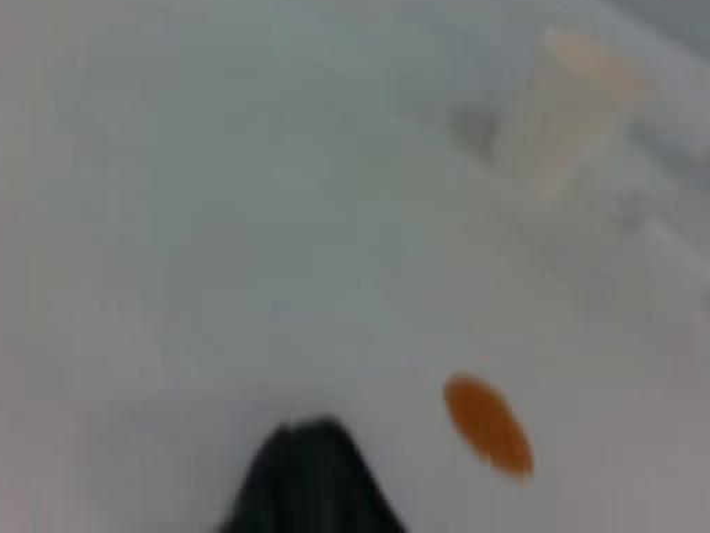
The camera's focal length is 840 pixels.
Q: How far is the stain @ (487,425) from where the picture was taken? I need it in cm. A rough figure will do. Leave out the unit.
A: 35
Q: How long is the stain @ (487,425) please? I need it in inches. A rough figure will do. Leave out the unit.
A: 2
